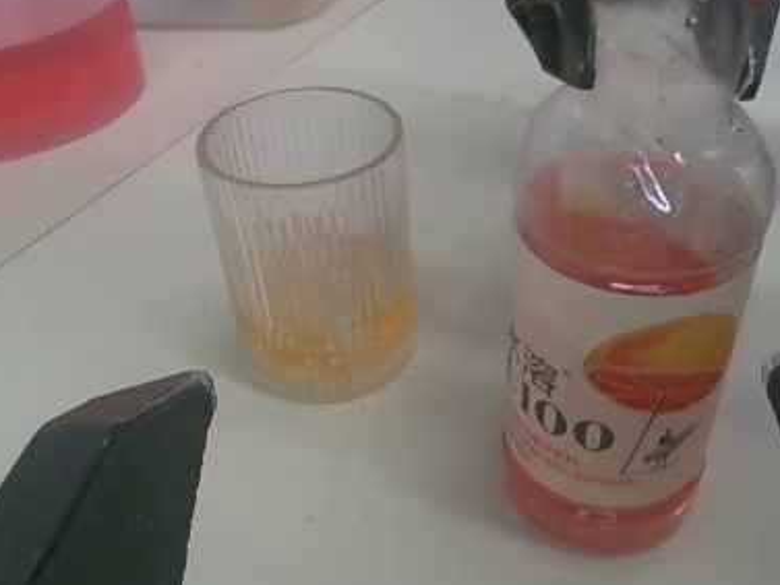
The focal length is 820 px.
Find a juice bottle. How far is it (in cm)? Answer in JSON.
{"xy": [646, 172], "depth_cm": 17.8}
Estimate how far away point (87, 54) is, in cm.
44.8
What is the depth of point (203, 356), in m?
0.326
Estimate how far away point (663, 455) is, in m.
0.218
